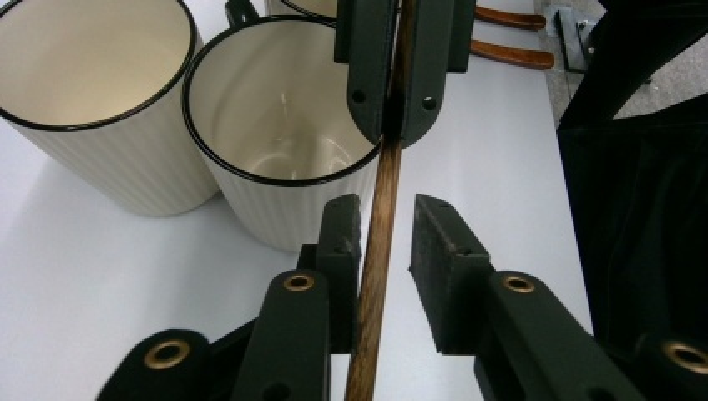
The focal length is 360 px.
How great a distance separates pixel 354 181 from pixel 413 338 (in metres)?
0.110

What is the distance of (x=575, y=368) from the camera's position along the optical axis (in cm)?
4.9

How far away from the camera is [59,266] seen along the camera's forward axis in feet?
0.670

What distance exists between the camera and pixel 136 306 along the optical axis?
19.9 cm

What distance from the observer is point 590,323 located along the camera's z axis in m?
0.217

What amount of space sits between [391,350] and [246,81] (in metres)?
0.163

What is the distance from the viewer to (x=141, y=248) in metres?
0.212

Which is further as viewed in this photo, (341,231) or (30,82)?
(30,82)

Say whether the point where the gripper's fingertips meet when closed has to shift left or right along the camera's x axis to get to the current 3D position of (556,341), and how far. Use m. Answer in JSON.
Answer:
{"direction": "right", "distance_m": 0.021}

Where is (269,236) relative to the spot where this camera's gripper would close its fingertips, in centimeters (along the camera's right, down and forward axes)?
(-5.4, 1.2, 7.8)

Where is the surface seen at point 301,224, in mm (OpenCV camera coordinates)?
(-24, 11, 169)

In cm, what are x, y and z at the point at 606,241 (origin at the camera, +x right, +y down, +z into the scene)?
(21.7, 3.5, 30.9)

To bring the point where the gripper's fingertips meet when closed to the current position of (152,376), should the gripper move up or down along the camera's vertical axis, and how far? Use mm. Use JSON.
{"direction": "down", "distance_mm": 17}

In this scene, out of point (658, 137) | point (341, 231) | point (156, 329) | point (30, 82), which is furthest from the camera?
point (658, 137)

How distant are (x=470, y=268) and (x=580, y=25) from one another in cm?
179.7

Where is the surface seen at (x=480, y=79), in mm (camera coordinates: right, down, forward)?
(102, -98, 291)

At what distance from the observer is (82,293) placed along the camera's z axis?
0.655 ft

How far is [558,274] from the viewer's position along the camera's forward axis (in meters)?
0.228

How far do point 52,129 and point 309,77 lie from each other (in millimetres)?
114

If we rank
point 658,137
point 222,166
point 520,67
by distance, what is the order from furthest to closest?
point 658,137, point 520,67, point 222,166

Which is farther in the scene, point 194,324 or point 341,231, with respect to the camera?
point 194,324

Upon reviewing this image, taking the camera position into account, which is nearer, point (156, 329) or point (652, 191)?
point (156, 329)

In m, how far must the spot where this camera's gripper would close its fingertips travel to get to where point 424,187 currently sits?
0.138

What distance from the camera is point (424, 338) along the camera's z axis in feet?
0.674

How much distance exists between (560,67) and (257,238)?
1.514 metres

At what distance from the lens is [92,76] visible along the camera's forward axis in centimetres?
19.5
